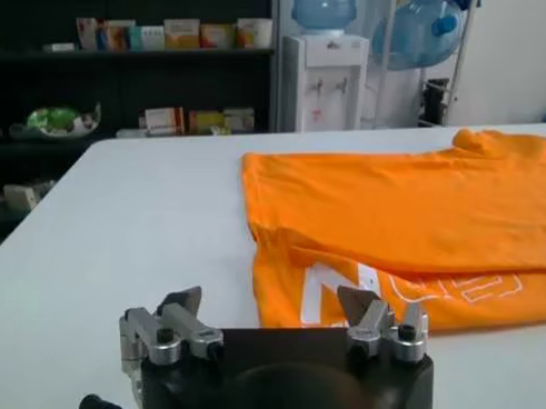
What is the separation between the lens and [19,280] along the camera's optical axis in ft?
0.954

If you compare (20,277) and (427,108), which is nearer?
(20,277)

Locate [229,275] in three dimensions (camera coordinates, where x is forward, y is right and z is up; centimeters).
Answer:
(30.5, -3.7, -5.9)

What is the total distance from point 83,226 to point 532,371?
38.8cm

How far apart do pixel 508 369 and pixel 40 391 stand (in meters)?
0.282

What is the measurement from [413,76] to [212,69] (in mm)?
1007

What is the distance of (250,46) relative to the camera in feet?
4.990

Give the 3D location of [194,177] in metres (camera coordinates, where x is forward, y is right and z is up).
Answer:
(0.476, -0.104, 0.035)

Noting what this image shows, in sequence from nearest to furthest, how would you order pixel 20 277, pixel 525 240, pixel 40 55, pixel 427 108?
pixel 20 277 < pixel 525 240 < pixel 40 55 < pixel 427 108

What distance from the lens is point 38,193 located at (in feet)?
5.593

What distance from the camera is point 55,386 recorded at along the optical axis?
0.685 ft

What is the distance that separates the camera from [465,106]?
6.708ft

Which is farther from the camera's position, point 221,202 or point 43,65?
point 43,65

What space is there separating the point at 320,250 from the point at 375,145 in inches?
12.62

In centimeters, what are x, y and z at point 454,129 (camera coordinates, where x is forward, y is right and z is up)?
(66.1, 31.7, 13.1)

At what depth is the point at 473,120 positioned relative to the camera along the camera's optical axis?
209.5 cm

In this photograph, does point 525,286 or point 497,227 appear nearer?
point 525,286

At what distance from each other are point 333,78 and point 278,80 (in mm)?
299

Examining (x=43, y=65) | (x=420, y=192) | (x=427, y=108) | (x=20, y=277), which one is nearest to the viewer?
(x=20, y=277)

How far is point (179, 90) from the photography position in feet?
5.686

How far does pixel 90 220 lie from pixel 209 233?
0.133 m

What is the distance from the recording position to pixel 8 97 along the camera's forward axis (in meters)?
1.634

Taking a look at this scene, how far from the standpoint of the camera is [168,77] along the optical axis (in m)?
1.697
